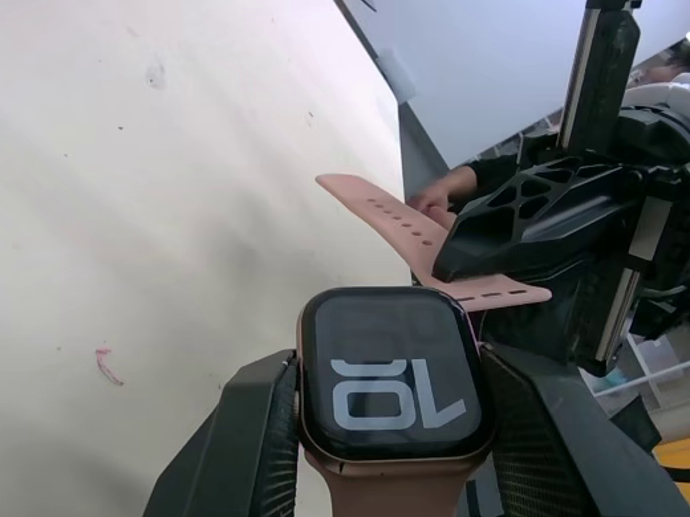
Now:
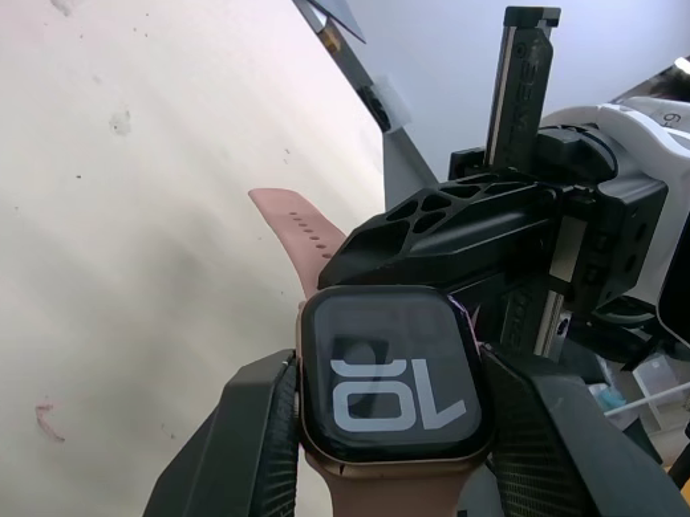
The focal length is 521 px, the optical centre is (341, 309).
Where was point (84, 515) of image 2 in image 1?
hidden
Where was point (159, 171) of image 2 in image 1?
[196, 129]
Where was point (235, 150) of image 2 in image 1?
[265, 111]
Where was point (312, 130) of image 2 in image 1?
[334, 95]
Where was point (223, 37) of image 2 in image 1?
out of view
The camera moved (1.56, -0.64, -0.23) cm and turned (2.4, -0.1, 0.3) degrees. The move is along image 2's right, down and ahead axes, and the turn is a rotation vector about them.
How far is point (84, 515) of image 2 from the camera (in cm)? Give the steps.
In image 1: hidden, so can't triangulate
Estimated depth: about 12.6 cm
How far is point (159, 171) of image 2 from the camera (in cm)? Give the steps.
In image 1: (196, 129)
Lens distortion: small
With the camera's turn undone = (196, 129) rotated by (-2.4, 0.1, -0.3) degrees = (198, 154)
Parallax in x = 198 - 159 = 39 px
Pixels from centre = 198 - 341 = -143 px
Depth = (focal length * move right - pixels from centre * move ahead) / parallax = (521 * 1.56 - (-143) * (-0.23)) / 39 = (812.76 - 32.89) / 39 = 779.87 / 39 = 20.0 cm
